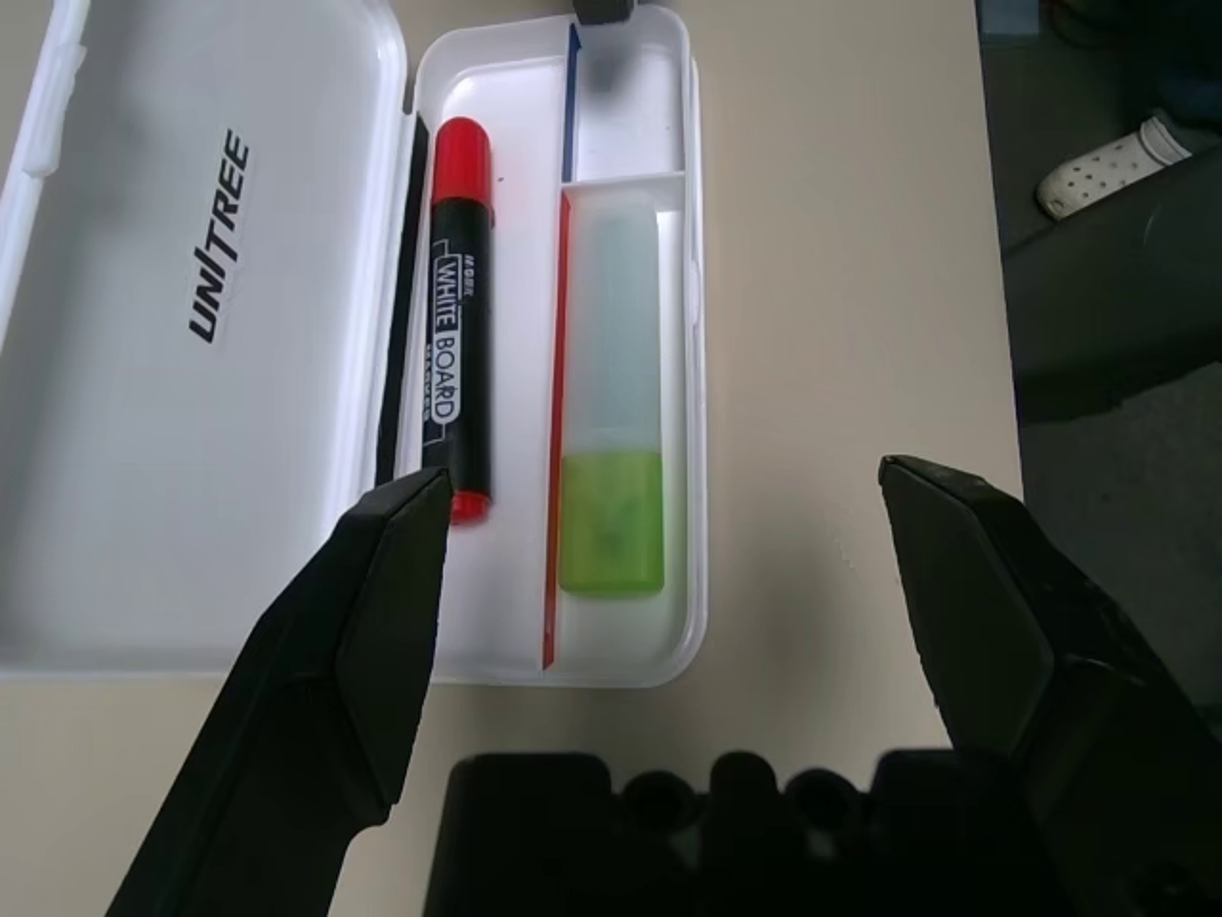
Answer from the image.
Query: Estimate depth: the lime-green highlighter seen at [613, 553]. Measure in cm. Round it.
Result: It's roughly 18 cm from the lens.
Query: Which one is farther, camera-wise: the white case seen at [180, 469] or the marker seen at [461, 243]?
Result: The marker.
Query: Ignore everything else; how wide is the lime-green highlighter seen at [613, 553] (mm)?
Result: Best guess: 25 mm.
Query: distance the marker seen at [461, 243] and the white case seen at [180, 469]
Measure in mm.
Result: Just about 95 mm.
